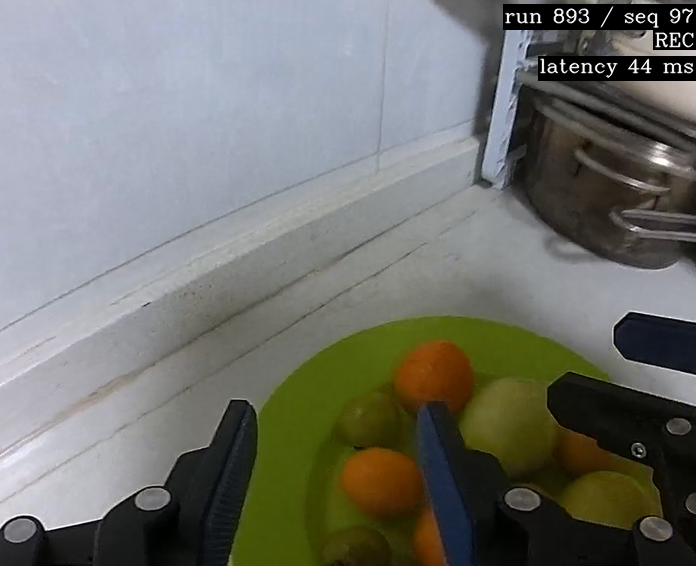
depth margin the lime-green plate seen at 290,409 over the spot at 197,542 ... 146 mm
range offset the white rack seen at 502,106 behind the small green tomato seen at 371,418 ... 154 mm
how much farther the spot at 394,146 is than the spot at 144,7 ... 182 mm
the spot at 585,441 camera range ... 183 mm
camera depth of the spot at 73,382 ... 217 mm
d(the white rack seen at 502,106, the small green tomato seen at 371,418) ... 290 mm
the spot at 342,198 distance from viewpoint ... 316 mm
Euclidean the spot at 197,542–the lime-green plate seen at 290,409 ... 147 mm
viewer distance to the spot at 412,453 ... 212 mm
